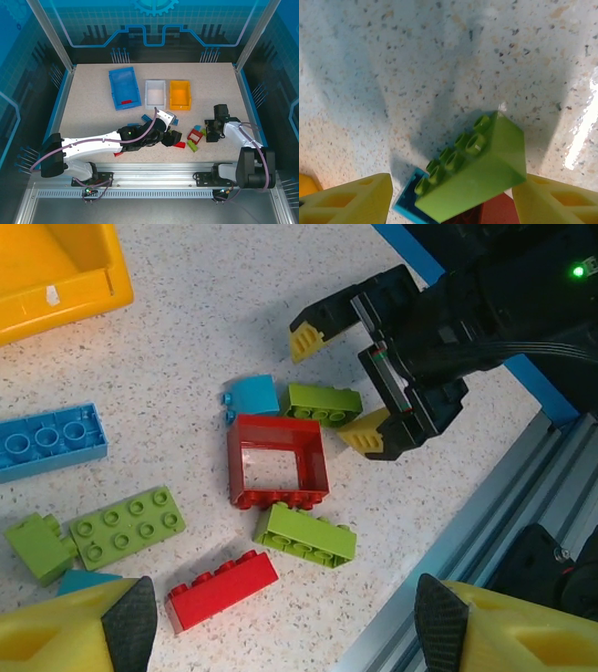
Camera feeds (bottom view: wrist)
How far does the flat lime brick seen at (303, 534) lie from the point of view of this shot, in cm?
28.5
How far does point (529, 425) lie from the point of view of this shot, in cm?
49.4
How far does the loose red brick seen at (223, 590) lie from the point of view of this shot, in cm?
24.9
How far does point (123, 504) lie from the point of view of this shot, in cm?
26.6
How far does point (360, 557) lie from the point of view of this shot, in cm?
32.8
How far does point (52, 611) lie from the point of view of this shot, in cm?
7.1
